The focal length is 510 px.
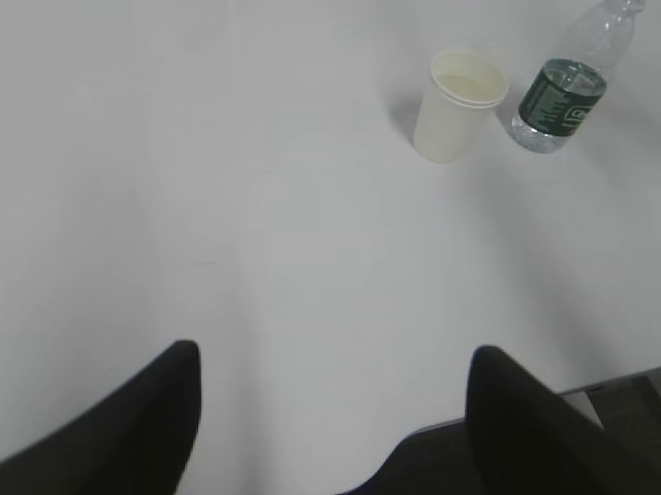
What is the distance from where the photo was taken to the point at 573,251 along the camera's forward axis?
0.44 metres

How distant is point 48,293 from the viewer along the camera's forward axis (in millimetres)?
350

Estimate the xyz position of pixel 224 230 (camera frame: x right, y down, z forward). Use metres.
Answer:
(-0.084, 0.000, 0.404)

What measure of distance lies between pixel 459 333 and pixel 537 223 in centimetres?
14.6

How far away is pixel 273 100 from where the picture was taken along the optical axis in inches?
19.88

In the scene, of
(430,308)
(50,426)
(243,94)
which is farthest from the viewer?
(243,94)

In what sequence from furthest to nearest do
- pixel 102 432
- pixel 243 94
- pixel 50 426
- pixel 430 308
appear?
pixel 243 94
pixel 430 308
pixel 50 426
pixel 102 432

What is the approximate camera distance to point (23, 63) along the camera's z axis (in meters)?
0.48

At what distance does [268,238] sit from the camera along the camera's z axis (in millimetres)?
405

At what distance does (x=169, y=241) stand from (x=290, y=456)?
18.0cm

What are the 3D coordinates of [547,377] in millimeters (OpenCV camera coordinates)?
(156, 106, 368)

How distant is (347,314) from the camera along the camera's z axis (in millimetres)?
375

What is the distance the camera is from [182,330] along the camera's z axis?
0.35 metres

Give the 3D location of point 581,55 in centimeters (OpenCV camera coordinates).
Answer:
(21.5, -15.0, 43.8)

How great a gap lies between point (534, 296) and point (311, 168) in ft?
0.71

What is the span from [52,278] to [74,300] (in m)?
0.03

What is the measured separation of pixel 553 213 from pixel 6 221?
451 mm

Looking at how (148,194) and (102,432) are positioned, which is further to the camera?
(148,194)

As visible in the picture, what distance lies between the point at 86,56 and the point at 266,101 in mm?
182

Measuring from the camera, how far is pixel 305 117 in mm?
498

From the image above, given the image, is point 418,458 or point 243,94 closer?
point 418,458

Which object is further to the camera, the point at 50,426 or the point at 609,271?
the point at 609,271

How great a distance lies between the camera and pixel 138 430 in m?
0.08
